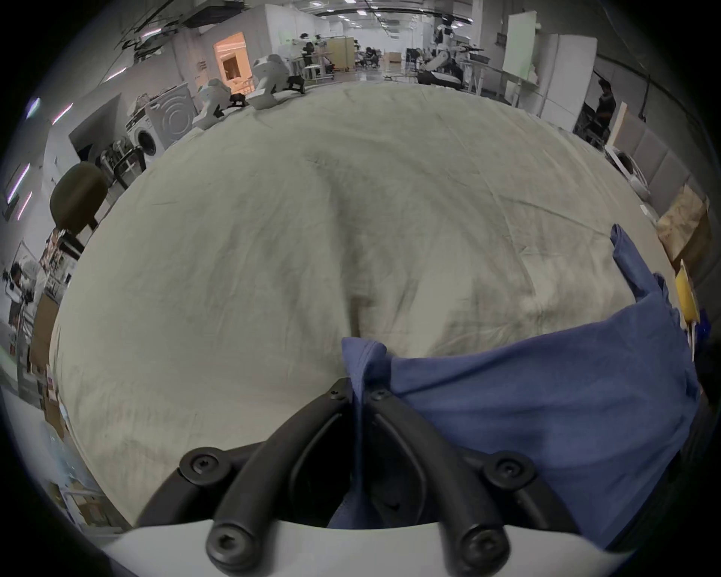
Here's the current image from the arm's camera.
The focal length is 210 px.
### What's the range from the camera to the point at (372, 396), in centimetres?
8.5 cm.

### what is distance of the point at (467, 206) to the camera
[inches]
5.9 in.

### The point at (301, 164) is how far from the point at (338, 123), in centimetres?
13.5 cm.

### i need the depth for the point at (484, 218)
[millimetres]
143 mm.

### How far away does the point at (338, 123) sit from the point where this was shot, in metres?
0.253 m.

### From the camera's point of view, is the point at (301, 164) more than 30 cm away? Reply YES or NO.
NO.

